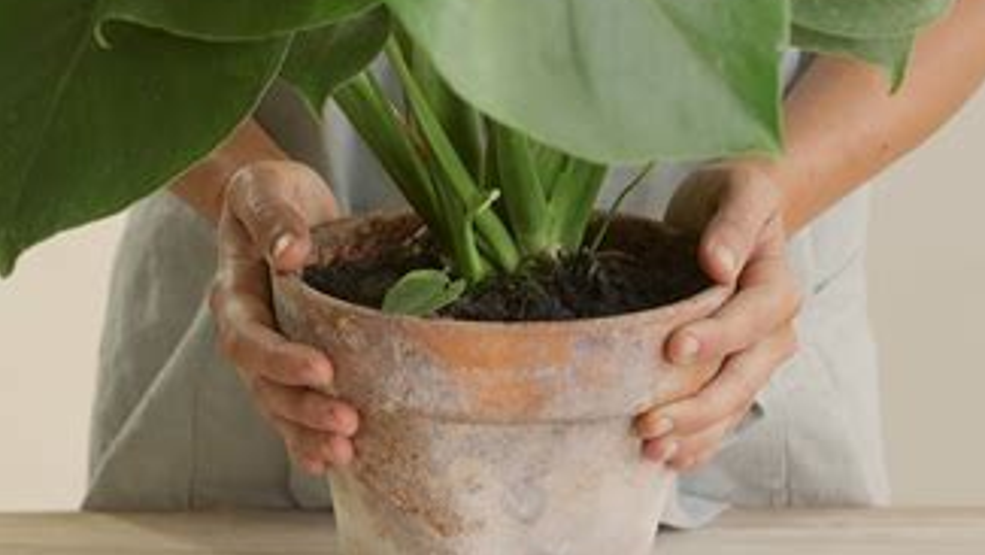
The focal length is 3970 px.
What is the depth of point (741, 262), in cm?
175.0
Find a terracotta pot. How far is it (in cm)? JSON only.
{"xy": [495, 477], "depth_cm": 171.9}
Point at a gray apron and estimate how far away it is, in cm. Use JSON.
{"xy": [243, 456], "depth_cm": 213.2}
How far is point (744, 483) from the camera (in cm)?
209.4
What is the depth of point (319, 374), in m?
1.70
